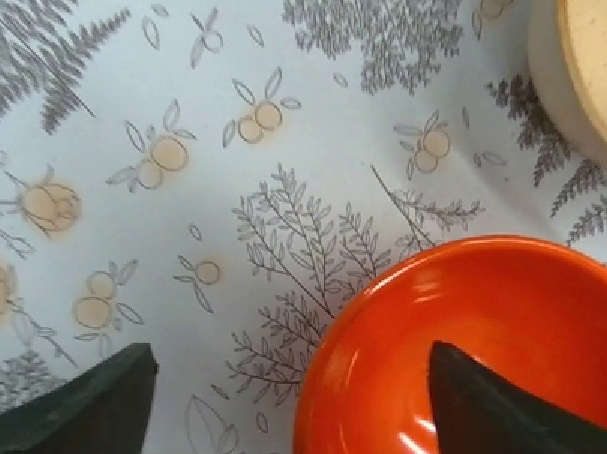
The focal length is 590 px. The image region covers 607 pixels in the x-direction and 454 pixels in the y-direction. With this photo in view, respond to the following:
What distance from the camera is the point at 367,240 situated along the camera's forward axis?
0.692 feet

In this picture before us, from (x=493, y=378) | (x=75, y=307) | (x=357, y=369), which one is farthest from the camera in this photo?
(x=75, y=307)

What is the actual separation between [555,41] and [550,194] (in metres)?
0.07

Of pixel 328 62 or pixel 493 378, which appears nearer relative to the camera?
pixel 493 378

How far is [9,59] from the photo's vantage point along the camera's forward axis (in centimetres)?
20.1

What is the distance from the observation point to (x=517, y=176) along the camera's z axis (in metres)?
0.22

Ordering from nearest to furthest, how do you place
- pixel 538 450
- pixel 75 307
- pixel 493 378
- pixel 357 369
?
pixel 538 450, pixel 493 378, pixel 357 369, pixel 75 307

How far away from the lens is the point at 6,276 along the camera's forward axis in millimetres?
198

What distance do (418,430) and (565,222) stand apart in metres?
0.09

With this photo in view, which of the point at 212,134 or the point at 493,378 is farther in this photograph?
the point at 212,134

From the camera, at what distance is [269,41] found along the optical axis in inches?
8.26

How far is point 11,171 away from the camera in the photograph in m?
0.20

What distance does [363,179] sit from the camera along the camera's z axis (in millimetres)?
211

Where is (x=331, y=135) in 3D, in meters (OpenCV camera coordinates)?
(0.010, -0.032, 0.211)

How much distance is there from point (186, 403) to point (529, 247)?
0.12m

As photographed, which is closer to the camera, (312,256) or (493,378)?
(493,378)

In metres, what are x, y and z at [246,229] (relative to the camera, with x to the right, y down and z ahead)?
(-0.020, 0.001, 0.207)

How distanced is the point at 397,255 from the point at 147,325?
92 mm

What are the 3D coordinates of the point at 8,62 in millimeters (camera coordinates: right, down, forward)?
(-99, -55, 201)

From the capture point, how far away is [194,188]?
8.09 inches

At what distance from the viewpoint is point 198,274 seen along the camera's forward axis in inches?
8.05

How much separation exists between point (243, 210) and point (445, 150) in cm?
7.5

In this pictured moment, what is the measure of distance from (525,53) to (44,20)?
0.17 metres
